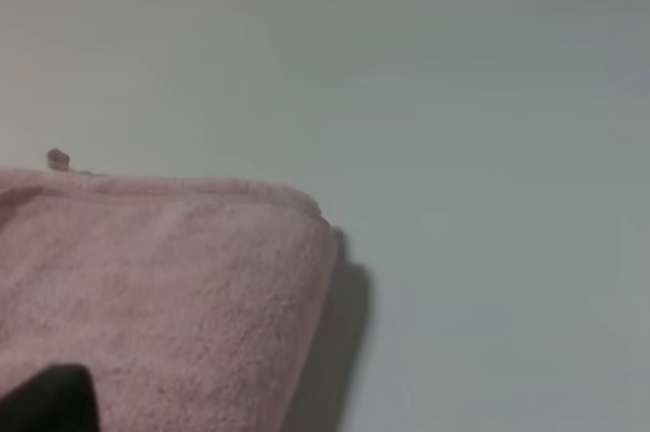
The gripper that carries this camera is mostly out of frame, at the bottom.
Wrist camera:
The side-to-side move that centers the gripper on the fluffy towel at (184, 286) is 105 millimetres left.
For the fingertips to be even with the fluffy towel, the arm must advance 257 millimetres.
